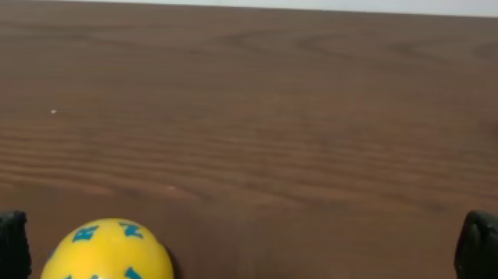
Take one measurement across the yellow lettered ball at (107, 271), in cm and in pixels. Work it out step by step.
Real size ~ 6.1 cm
Edge pixels: (43, 271), (172, 271)
Apparent size = 172 - 43 = 129 px
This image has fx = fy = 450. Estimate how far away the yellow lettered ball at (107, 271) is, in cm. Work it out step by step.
Distance = focal length * real size / apparent size = 450 * 6.1 / 129 = 21.3 cm
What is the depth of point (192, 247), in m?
0.29
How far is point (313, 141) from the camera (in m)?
0.38
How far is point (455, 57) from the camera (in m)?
0.51
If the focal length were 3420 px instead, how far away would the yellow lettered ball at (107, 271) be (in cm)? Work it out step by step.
Distance = focal length * real size / apparent size = 3420 * 6.1 / 129 = 161.7 cm
